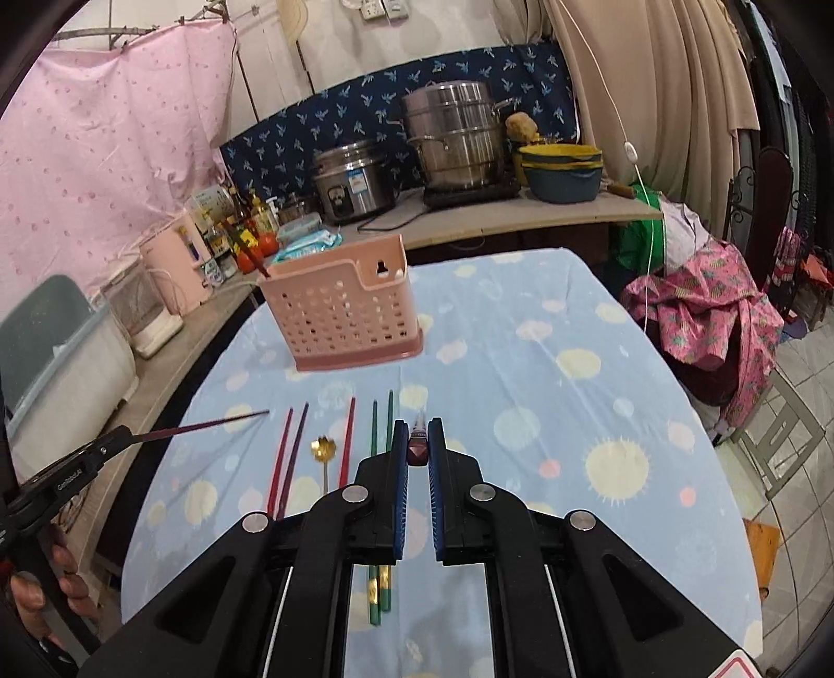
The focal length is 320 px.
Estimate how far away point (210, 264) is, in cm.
82.6
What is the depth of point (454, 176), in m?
0.808
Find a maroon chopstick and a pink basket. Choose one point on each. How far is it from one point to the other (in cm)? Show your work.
Maroon chopstick: at (291, 464), depth ≈ 31.9 cm
Pink basket: at (343, 304), depth ≈ 37.6 cm
Offset in the image plane ≈ 18.6 cm
Depth offset = 37.6 − 31.9 = 5.7 cm
Distance = √(offset in the image plane² + depth offset²) = √(18.6² + 5.7²) = 19.5 cm
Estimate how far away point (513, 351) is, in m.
0.382
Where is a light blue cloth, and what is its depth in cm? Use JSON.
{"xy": [540, 377], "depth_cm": 33.9}
